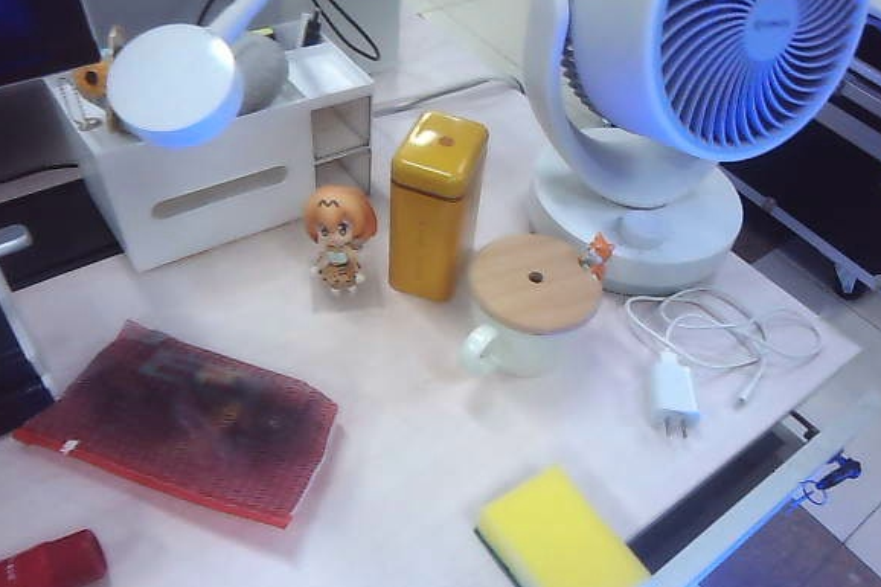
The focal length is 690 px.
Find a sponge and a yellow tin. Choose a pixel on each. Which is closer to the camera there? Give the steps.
Sponge: pixel (579, 575), depth ≈ 44.1 cm
Yellow tin: pixel (436, 163), depth ≈ 52.4 cm
Comparison: 44.1 < 52.4
Closer to the camera: sponge
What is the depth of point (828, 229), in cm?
178.7
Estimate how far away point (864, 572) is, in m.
1.35
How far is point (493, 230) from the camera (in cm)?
68.7
